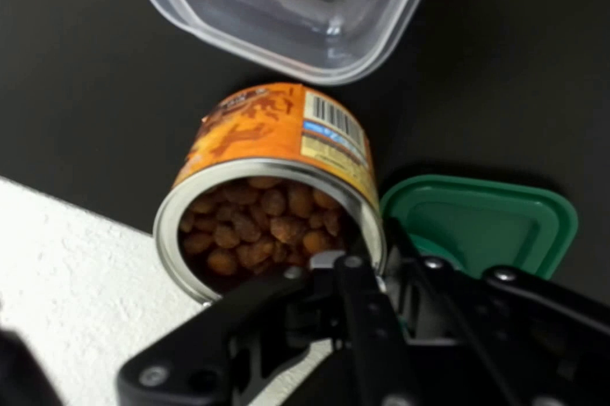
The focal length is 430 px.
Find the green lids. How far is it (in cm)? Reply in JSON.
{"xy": [481, 220], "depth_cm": 21.1}
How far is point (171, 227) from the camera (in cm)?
15.3
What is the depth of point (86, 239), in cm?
28.4
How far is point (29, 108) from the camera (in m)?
0.23
